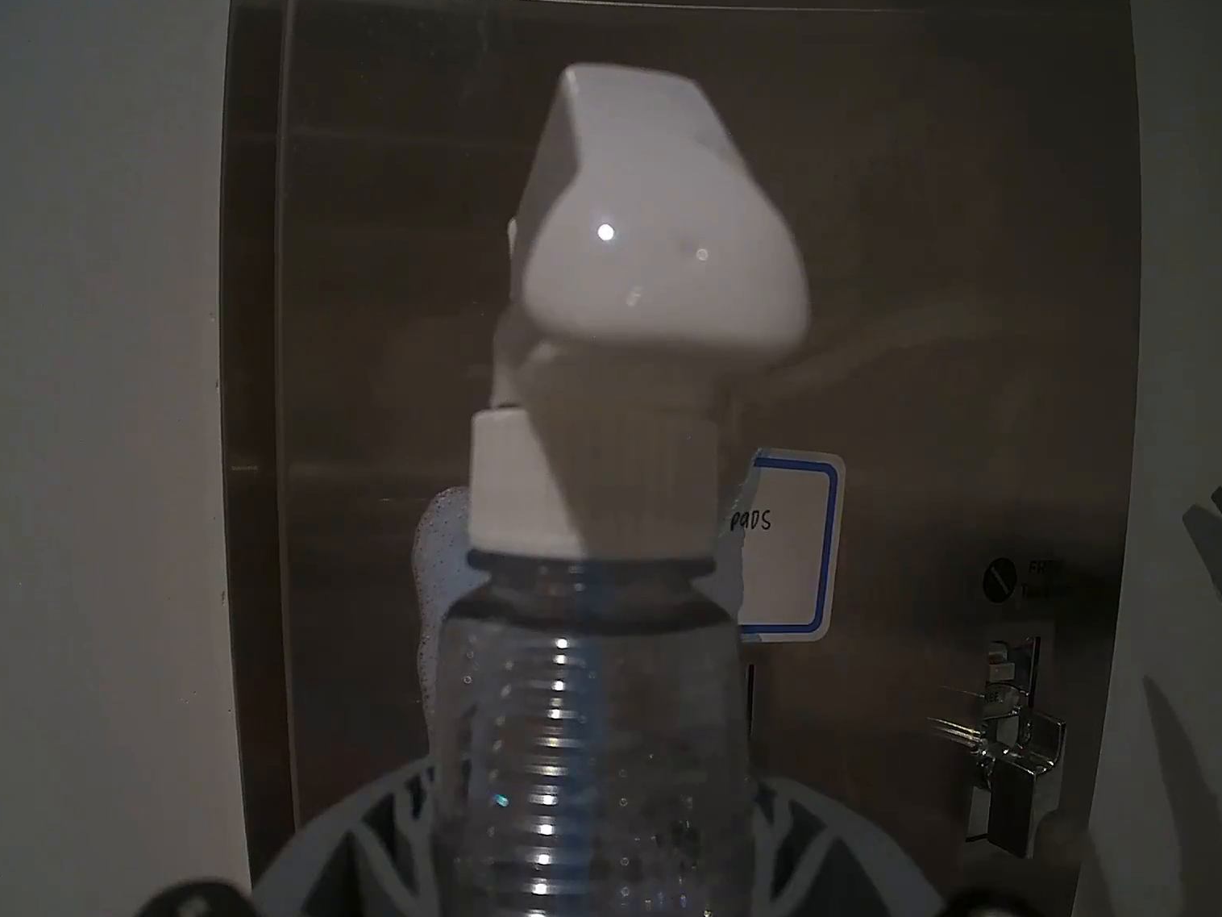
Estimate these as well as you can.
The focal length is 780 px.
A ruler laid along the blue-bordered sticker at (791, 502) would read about 5.9 centimeters.
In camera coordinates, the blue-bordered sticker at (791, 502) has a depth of 23.7 centimeters.
